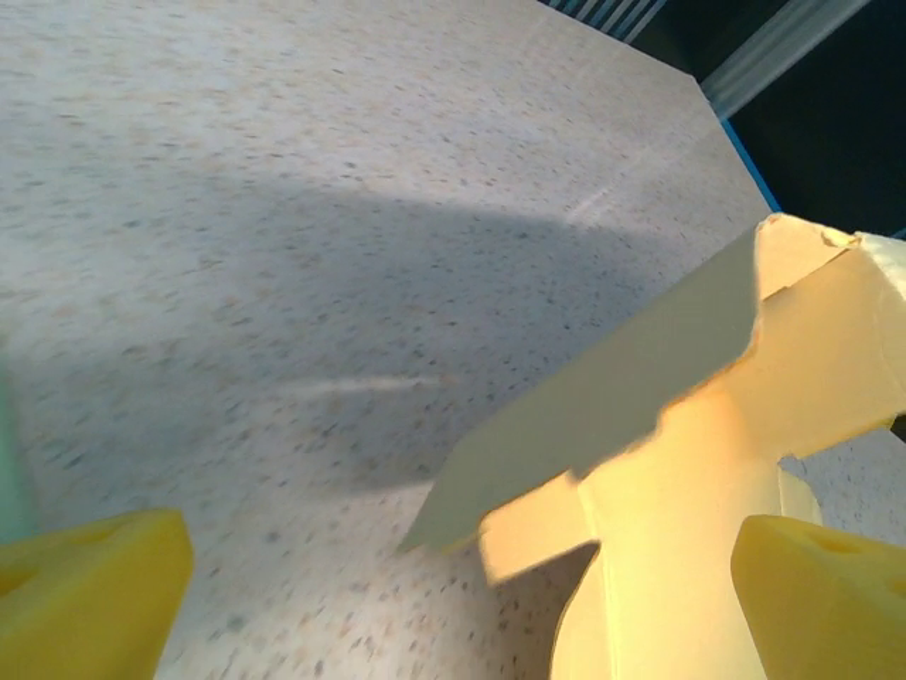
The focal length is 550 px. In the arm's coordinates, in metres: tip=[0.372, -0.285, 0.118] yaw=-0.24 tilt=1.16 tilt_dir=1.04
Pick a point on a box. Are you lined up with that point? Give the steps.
Box: pixel (666, 374)
Spot straight below the gripper: (272, 616)
Gap right in the image ≈ 0.017 m
Gap up in the image ≈ 0.021 m
Image right, in the arm's axes = (cos(yaw), sin(yaw)) = (cos(-0.24), sin(-0.24)) = (0.971, -0.238)
Image up, in the arm's axes = (-sin(yaw), cos(yaw)) = (0.238, 0.971)
Move = gap right × image right + gap up × image up = 0.017 × (0.971, -0.238) + 0.021 × (0.238, 0.971) = (0.022, 0.016) m
New position = tip + move = (0.372, -0.285) + (0.022, 0.016) = (0.394, -0.269) m
Length of the move = √(0.022² + 0.016²) = 0.027 m
Lined up (within 0.02 m)? 0.027 ≥ 0.02, so no
